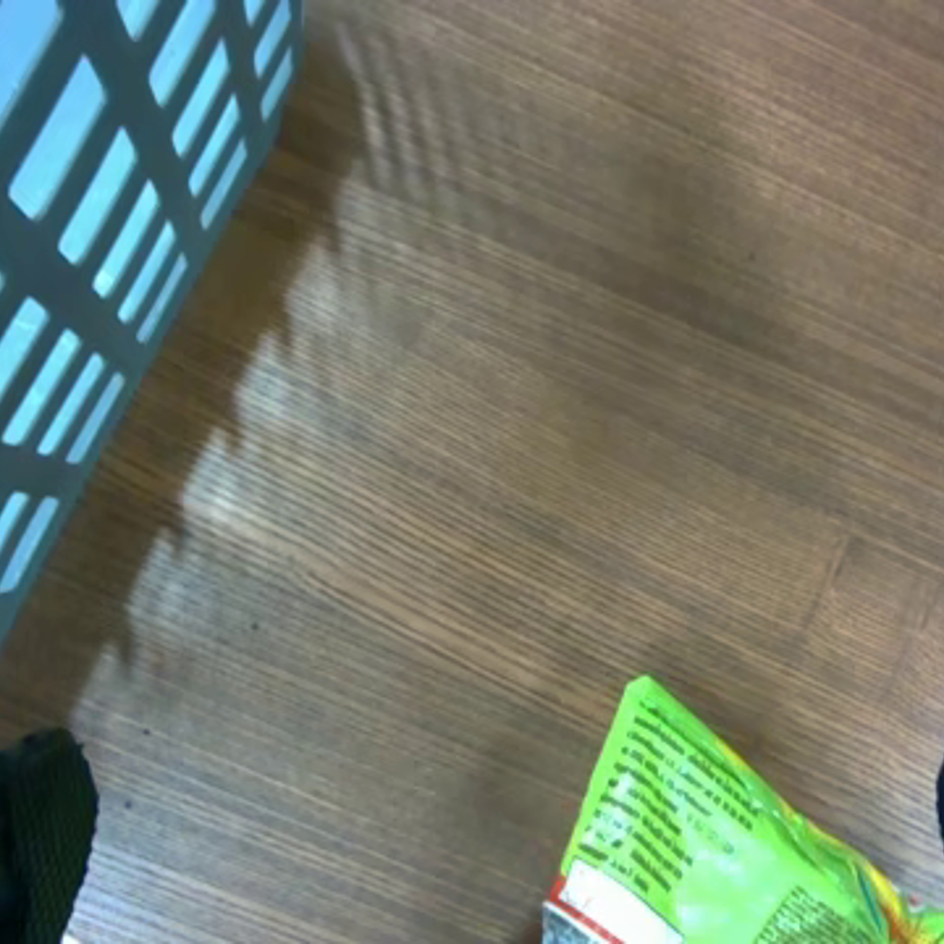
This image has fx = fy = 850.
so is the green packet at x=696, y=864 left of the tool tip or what No.
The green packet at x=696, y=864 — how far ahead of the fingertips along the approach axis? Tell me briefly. Around 0.104 meters to go.
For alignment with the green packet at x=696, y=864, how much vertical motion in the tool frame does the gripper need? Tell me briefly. Estimate: 0.141 meters down.
